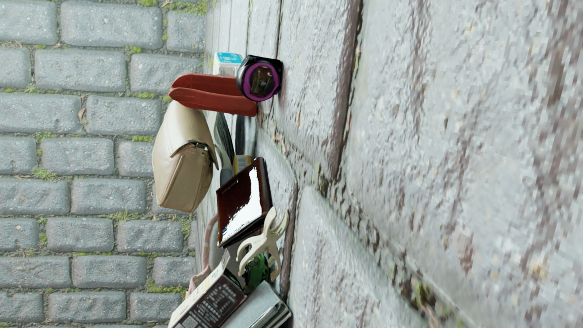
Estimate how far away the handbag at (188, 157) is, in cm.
90.6
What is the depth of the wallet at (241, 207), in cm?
76.3
